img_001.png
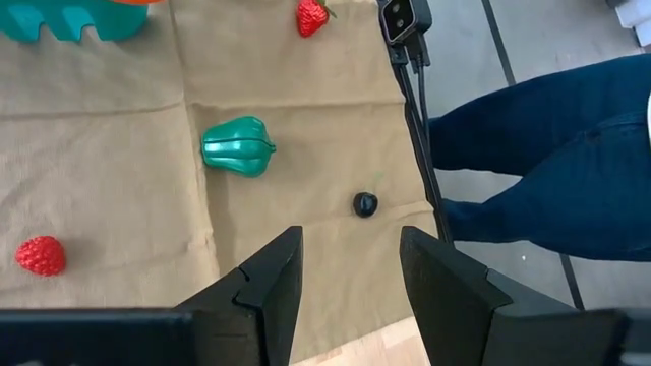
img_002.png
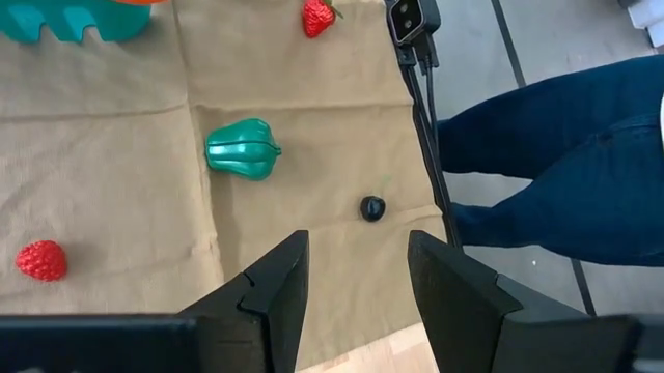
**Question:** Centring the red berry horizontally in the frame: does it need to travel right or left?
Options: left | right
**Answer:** right

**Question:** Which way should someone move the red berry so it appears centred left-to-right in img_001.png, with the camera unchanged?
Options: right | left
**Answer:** right

